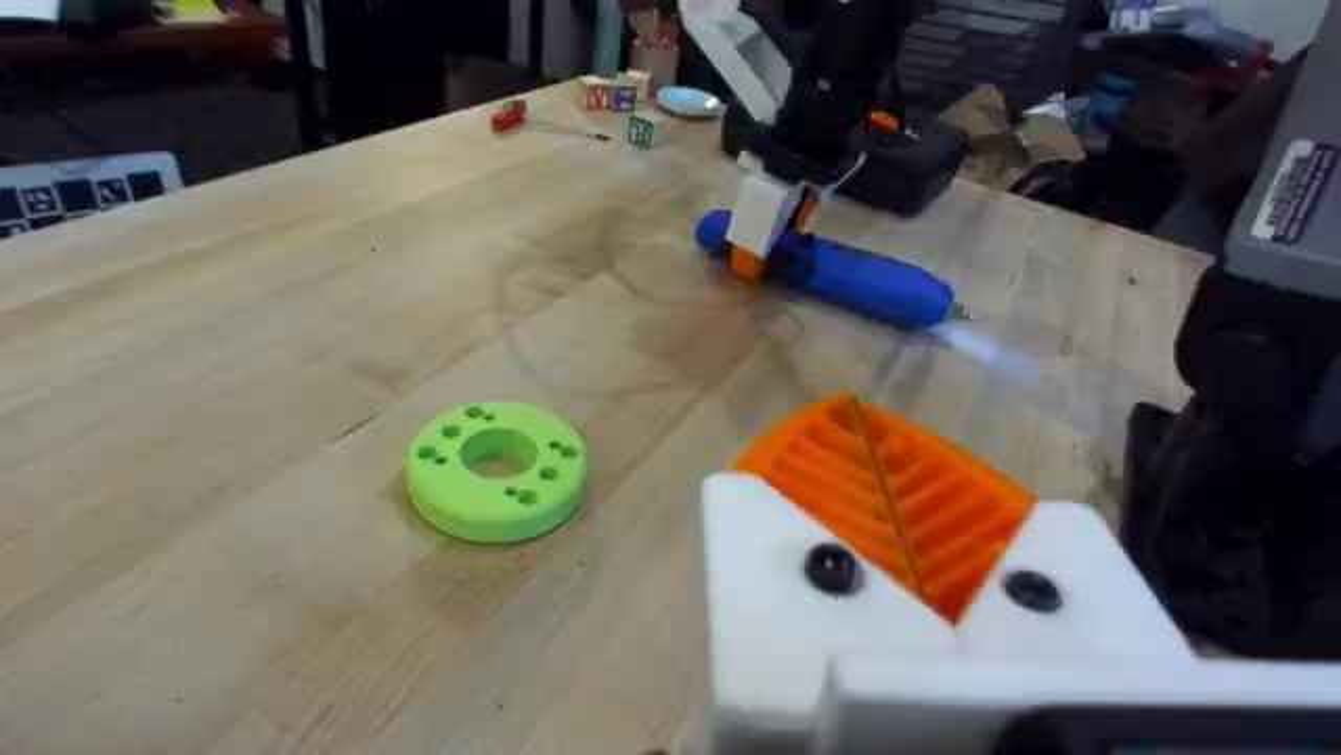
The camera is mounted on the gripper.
Input: Jaw opening for the green disc @ column 495, row 458?
Output: 8.5 centimeters.
Input: depth of the blue screwdriver @ column 864, row 282
Output: 56.8 centimeters.
